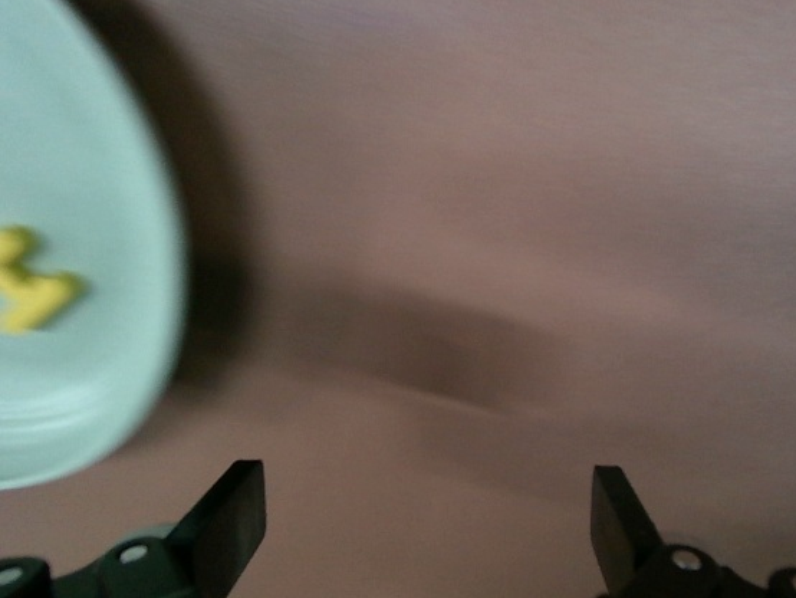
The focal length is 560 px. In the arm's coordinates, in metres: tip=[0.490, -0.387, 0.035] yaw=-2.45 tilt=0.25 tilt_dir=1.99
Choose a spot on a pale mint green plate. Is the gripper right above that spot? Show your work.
Pale mint green plate: at (84, 178)
Going straight down, the gripper lands at: (444, 412)
Error right in the image ≈ -0.116 m
Error up in the image ≈ 0.088 m
Image right, in the arm's axes = (cos(yaw), sin(yaw)) = (cos(-2.45), sin(-2.45)) = (-0.770, -0.638)
Image up, in the arm's axes = (-sin(yaw), cos(yaw)) = (0.638, -0.770)
Move = error right · image right + error up · image up = -0.116 · (-0.770, -0.638) + 0.088 · (0.638, -0.770) = (0.145, 0.006) m
New position = tip + move = (0.490, -0.387) + (0.145, 0.006) = (0.635, -0.381) m
Length of the move = √(0.145² + 0.006²) = 0.145 m
Lined up (within 0.02 m)? 0.145 ≥ 0.02, so no
